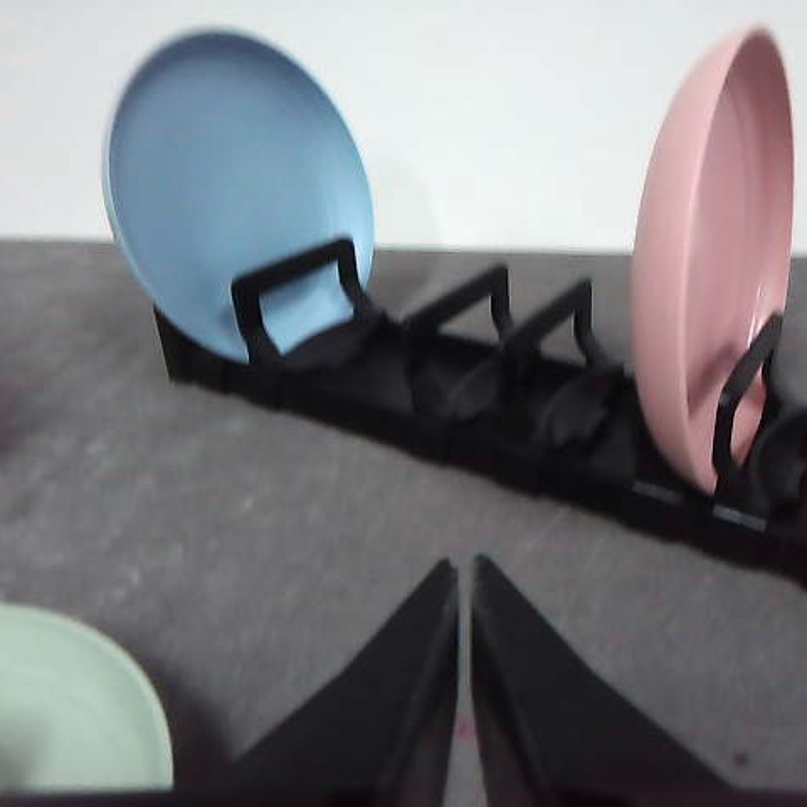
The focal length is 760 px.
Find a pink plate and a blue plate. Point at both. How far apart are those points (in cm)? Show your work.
Pink plate: at (718, 271), depth ≈ 39.1 cm
Blue plate: at (237, 185), depth ≈ 48.0 cm
Gap across the image ≈ 28.1 cm
Depth gap = 48.0 − 39.1 = 8.9 cm
Total distance = √(gap across the image² + depth gap²) = √(28.1² + 8.9²) = 29.5 cm
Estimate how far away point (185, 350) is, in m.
0.47
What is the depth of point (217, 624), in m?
0.30
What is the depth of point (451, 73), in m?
0.66
